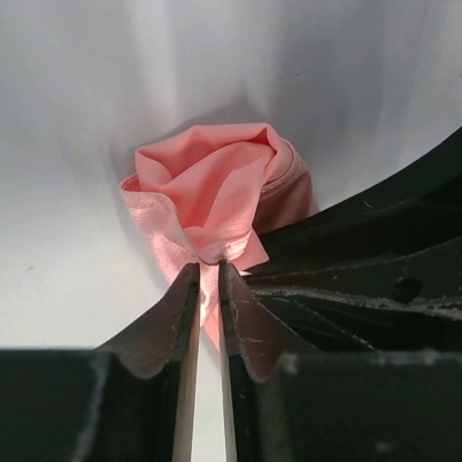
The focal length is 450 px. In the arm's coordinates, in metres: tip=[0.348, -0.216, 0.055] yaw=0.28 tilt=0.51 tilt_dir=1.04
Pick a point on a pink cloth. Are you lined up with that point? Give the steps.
Pink cloth: at (213, 186)
Where the gripper would land: (199, 260)
Gap right in the picture ≈ 0.013 m
Gap up in the picture ≈ 0.018 m
Picture right, in the arm's axes = (cos(yaw), sin(yaw)) = (cos(0.28), sin(0.28)) = (0.961, 0.276)
Picture up, in the arm's axes = (-sin(yaw), cos(yaw)) = (-0.276, 0.961)
Move = gap right × picture right + gap up × picture up = 0.013 × (0.961, 0.276) + 0.018 × (-0.276, 0.961) = (0.008, 0.021) m
Goal = tip + move = (0.348, -0.216) + (0.008, 0.021) = (0.356, -0.195) m
Distance to move = √(0.008² + 0.021²) = 0.022 m
Lined up (within 0.02 m)? 0.022 ≥ 0.02, so no
